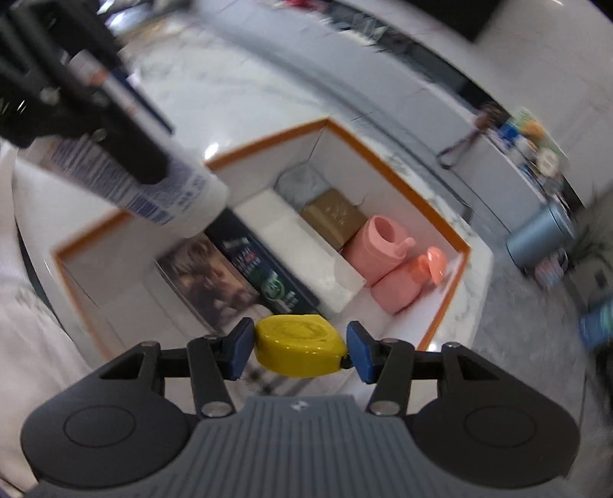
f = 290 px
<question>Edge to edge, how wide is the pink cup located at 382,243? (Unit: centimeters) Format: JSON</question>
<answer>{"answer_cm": 6.8}</answer>
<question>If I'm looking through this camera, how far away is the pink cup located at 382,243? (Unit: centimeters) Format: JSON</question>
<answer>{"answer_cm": 27.3}</answer>
